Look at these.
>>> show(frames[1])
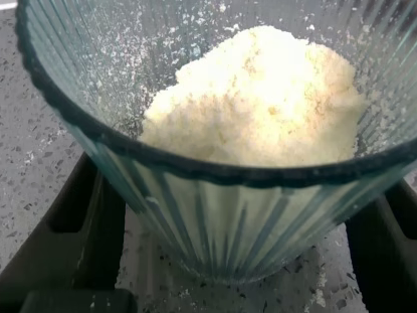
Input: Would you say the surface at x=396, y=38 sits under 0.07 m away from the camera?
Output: nope
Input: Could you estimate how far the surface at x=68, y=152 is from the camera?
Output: about 0.165 m
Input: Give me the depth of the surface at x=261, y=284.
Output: about 0.131 m
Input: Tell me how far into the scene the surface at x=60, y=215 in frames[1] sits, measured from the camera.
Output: about 0.081 m
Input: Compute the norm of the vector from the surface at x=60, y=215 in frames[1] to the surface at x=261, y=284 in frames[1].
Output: about 0.085 m
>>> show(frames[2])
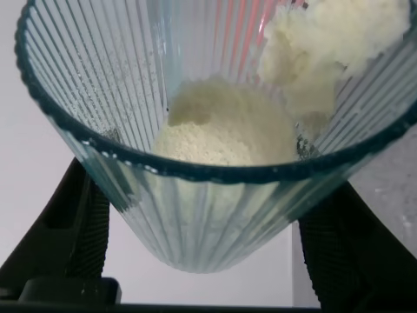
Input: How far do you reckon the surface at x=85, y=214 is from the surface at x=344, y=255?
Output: about 0.072 m
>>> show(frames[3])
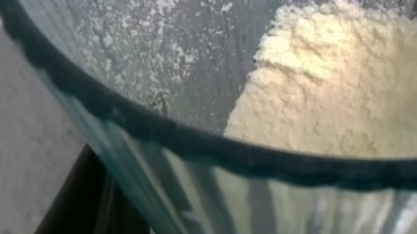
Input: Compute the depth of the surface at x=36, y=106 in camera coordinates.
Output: about 0.268 m
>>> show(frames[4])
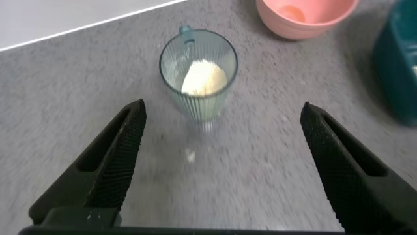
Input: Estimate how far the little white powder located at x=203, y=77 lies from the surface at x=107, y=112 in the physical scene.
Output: about 0.164 m
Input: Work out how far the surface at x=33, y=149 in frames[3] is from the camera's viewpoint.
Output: about 0.253 m
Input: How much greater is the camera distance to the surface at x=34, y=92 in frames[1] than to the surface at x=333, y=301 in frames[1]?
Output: about 0.060 m
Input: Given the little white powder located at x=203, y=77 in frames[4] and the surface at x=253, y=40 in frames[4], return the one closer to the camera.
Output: the little white powder located at x=203, y=77 in frames[4]
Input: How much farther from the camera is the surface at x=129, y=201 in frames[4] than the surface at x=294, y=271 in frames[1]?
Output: 0.148 m
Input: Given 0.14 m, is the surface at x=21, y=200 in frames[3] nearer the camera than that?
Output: nope
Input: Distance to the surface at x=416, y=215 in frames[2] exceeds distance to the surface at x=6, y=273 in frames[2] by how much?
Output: about 0.251 m
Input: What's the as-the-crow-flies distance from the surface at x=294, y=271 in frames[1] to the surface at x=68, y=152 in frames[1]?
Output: about 0.122 m
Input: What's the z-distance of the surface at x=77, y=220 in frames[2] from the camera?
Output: about 0.074 m
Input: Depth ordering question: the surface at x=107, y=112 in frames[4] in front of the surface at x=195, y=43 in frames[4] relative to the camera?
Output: nope
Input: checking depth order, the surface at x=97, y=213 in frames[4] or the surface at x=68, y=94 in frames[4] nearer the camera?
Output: the surface at x=97, y=213 in frames[4]
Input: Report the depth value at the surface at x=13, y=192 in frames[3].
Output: about 0.242 m
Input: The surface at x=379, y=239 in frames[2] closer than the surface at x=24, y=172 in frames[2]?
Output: yep
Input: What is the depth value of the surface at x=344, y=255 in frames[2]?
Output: about 0.080 m
